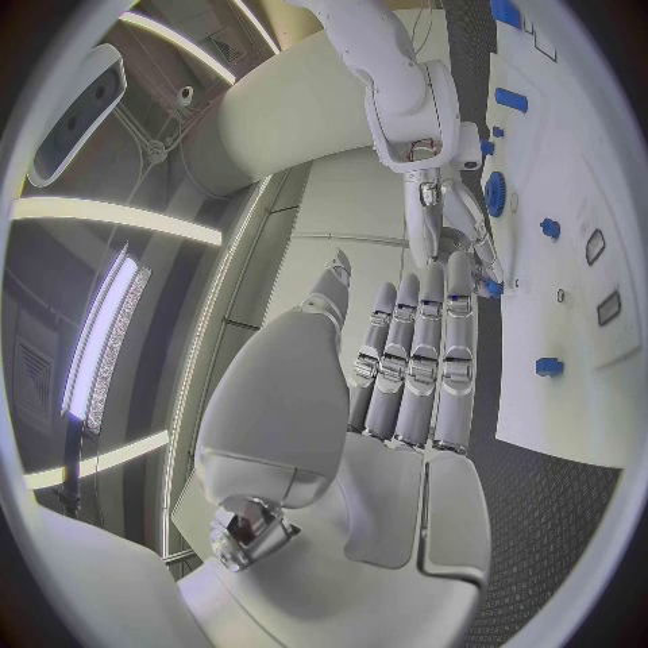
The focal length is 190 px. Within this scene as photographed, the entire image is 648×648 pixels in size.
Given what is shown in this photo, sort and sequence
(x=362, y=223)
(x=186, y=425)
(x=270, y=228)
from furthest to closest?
(x=270, y=228)
(x=186, y=425)
(x=362, y=223)

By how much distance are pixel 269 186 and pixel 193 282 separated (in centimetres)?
127.1

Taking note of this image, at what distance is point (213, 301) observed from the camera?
5.260ft

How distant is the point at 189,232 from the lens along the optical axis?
118.6cm

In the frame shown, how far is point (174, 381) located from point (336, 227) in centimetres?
179.0

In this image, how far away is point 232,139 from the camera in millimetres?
1137

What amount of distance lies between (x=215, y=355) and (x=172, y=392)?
54.1cm

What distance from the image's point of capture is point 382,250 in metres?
1.064

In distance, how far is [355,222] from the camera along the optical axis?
1.176 m

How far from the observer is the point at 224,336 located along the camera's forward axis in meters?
1.769

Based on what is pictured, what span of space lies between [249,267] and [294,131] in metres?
1.223

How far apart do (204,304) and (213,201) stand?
1139 millimetres

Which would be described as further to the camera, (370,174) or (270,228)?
(270,228)

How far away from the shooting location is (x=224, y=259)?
1547 millimetres

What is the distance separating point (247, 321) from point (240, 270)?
50.8cm

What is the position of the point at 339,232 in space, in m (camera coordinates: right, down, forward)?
(0.088, -0.520, 1.199)

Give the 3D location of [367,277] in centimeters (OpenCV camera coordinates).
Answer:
(24.6, -23.5, 106.0)

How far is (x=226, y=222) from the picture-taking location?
1.639 m

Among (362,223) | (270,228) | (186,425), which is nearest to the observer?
(362,223)

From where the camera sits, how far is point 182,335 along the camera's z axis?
142.4 cm

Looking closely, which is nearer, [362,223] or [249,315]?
[362,223]

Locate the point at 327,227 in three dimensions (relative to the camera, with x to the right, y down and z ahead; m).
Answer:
(0.003, -0.575, 1.248)

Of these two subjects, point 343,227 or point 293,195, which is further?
point 293,195
